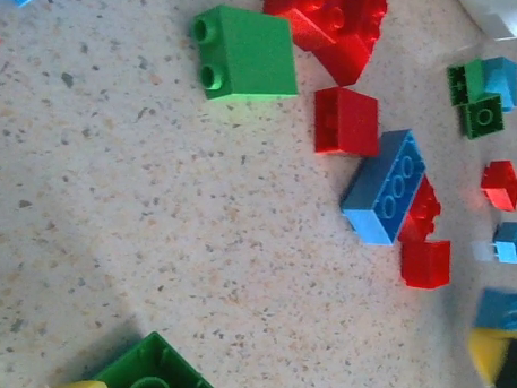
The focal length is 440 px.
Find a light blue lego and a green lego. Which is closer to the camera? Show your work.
Light blue lego: at (376, 205), depth ≈ 24.2 cm
Green lego: at (246, 46), depth ≈ 16.7 cm
Comparison: 16.7 < 24.2
Answer: green lego
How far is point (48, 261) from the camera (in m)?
0.131
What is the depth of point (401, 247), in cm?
30.7
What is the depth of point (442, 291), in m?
0.371
